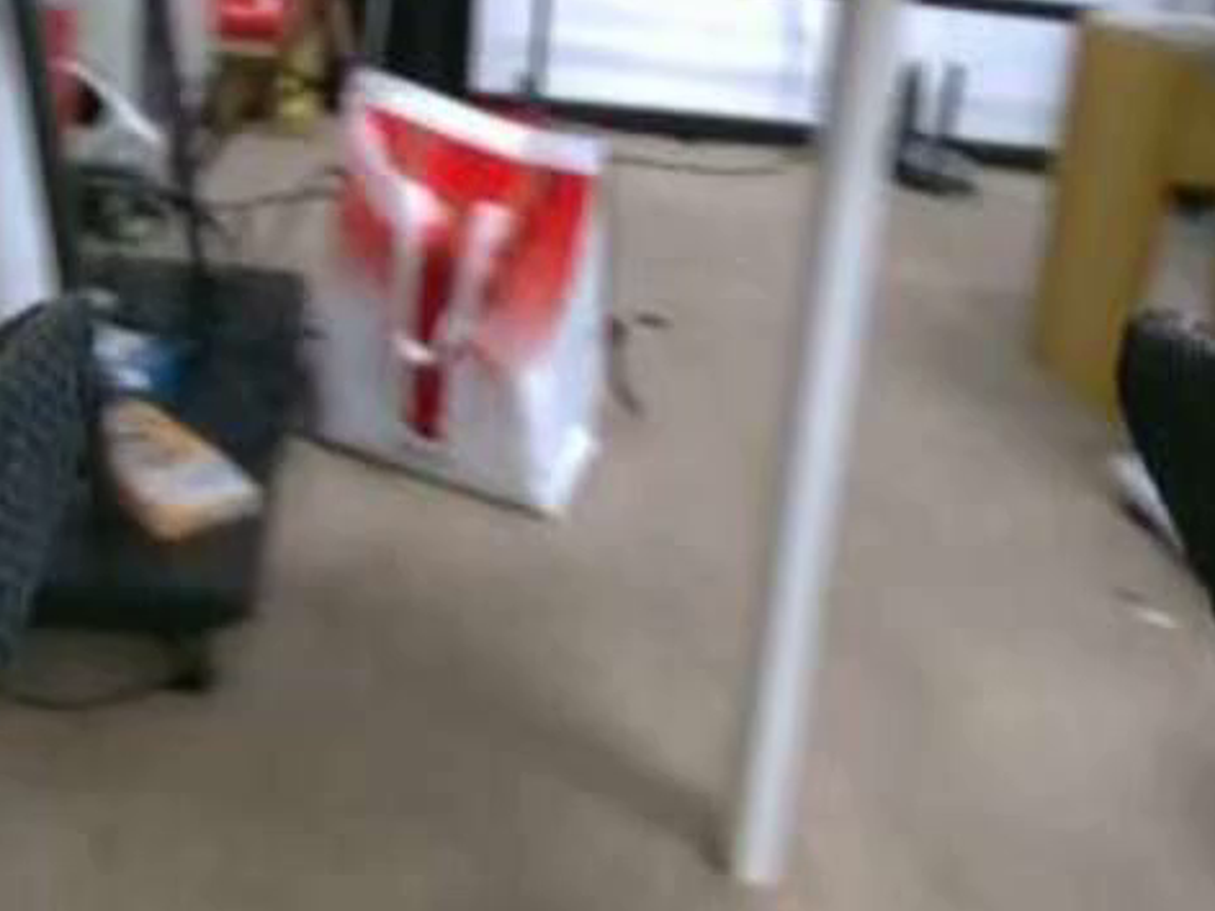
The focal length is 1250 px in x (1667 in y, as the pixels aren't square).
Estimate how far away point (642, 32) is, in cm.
299.0
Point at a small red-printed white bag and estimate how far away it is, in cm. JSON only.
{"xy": [459, 286], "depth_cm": 130.4}
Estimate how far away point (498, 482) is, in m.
1.352
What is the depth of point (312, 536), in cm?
125.9
